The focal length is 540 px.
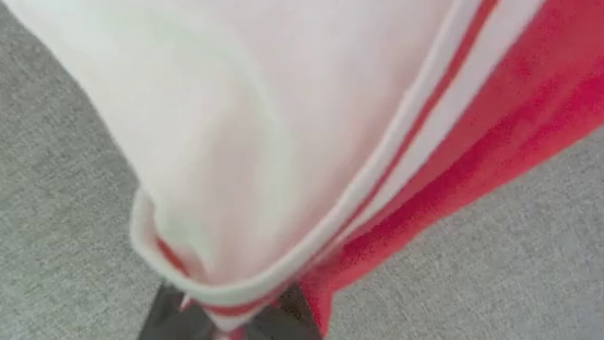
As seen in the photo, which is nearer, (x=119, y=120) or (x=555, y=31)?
(x=119, y=120)

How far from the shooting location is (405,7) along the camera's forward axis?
0.423 feet

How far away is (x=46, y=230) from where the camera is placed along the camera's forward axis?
13.7 cm

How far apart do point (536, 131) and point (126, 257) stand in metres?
0.12

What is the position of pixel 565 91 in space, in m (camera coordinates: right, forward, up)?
(0.074, 0.159, 0.022)

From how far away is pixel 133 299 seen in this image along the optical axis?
147 mm

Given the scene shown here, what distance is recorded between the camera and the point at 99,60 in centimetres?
12.3

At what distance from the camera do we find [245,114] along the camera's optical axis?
118 mm

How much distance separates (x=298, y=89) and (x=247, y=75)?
12mm

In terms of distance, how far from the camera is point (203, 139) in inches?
4.64

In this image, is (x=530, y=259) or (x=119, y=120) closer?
(x=119, y=120)

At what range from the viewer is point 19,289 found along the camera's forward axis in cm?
13.9

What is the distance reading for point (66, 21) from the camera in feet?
0.40

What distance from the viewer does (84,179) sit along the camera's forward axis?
13.7 centimetres

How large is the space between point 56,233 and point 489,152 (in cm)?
12.1

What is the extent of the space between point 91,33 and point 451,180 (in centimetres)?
10.3

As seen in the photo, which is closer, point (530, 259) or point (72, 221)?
point (72, 221)

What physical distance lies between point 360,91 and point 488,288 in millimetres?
88

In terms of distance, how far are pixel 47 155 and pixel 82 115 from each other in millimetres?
14

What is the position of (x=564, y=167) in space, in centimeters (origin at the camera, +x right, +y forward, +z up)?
(7.9, 17.1, 0.1)

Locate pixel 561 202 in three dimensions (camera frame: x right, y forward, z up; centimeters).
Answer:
(8.0, 17.4, -1.0)
